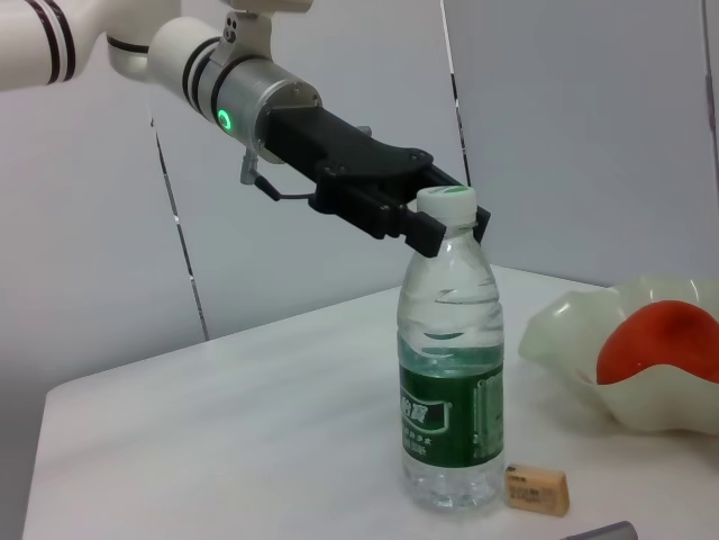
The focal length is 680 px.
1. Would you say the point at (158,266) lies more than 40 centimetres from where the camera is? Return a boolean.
true
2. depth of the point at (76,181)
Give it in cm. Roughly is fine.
Its depth is about 80 centimetres.
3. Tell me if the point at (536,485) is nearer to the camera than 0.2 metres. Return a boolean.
false
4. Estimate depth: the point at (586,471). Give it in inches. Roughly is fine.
16 inches.
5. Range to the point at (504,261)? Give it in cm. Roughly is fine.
94 centimetres.
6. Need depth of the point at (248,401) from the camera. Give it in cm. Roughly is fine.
Approximately 63 centimetres.
